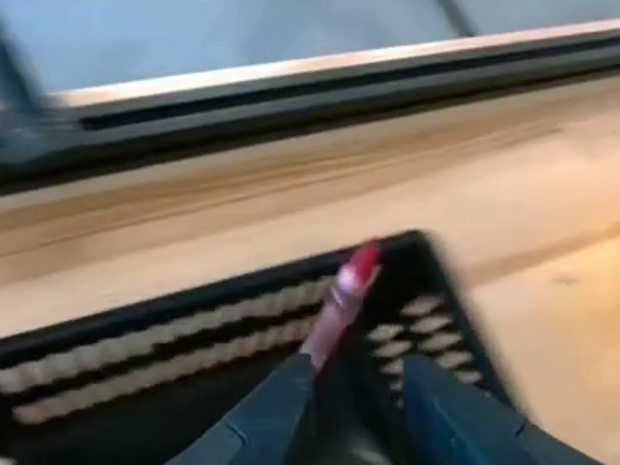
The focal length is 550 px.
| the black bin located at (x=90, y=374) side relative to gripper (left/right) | Left. |
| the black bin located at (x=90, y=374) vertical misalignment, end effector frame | Down: 2.4 cm. |
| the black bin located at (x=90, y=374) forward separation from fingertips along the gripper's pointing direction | 4.5 cm. |
